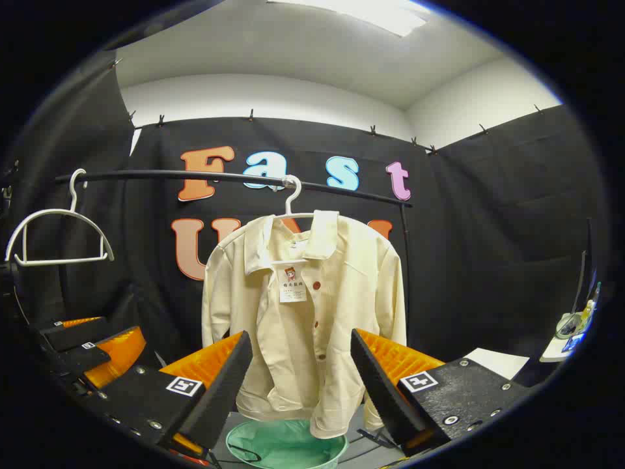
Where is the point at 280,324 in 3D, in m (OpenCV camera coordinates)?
(-0.062, 0.206, 0.382)

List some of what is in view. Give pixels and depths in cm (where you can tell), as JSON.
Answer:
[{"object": "cream long-sleeved shirt", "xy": [304, 312], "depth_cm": 40.6}, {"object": "white hanger", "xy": [290, 196]}, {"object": "white sheet", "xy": [500, 361]}, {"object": "black rail", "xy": [191, 175], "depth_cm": 32.9}, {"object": "pale green hamper", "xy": [285, 447]}]

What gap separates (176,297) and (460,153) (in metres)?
2.242

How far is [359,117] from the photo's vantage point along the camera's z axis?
211.2 centimetres

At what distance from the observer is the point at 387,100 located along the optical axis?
7.510 ft

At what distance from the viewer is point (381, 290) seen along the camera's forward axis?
355mm

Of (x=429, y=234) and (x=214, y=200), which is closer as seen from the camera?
(x=214, y=200)

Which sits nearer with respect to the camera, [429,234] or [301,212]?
[301,212]

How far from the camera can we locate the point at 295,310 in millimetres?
409

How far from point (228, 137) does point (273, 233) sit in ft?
3.030

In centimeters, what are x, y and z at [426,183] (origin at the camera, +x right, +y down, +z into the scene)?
(87.5, -44.3, 137.9)

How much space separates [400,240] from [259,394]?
1.117 metres

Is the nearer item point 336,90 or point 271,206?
point 271,206

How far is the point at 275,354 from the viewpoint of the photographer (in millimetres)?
354

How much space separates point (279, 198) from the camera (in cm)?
99.7

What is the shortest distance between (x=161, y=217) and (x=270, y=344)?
34.69 inches

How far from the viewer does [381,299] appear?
0.352m

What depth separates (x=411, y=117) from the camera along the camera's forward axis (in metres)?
2.300
